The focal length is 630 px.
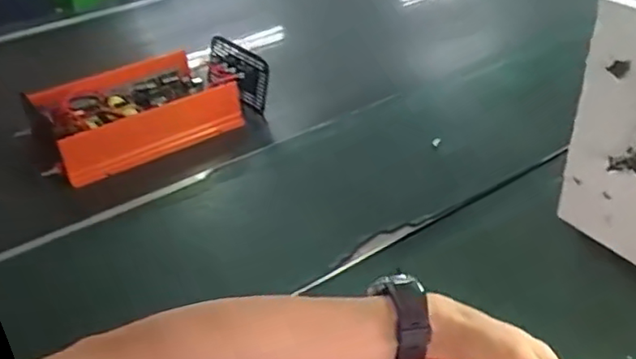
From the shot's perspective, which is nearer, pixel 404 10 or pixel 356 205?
pixel 356 205

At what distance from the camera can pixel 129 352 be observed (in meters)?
0.434

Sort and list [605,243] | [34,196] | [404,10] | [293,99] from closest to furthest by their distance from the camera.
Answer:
[605,243] < [34,196] < [293,99] < [404,10]

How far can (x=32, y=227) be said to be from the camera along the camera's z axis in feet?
2.680

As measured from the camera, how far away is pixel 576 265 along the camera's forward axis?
71.6 cm

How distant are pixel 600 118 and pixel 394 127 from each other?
39.4cm

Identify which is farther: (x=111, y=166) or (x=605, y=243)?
(x=111, y=166)

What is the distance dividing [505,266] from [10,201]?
0.668 metres

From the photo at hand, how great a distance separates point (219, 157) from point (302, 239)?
0.182 metres

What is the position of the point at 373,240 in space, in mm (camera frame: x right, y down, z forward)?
(69, 75, 782)

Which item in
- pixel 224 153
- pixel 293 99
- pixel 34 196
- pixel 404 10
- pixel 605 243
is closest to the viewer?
pixel 605 243

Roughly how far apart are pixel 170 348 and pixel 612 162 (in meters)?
0.491

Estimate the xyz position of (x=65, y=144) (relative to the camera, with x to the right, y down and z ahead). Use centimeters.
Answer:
(-37.0, -5.2, 92.2)

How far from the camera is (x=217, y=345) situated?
0.450 metres

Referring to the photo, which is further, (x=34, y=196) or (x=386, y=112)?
(x=386, y=112)

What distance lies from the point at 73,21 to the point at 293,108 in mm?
685

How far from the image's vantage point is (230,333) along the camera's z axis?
456 mm

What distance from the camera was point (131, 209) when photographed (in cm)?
85.7

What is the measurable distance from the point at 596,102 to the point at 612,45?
0.212ft

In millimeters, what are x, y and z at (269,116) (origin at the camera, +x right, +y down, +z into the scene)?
(-84, -109, 1096)

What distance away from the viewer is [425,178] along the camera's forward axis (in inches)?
39.58

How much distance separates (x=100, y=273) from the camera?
0.880 m

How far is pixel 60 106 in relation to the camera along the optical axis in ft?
3.352
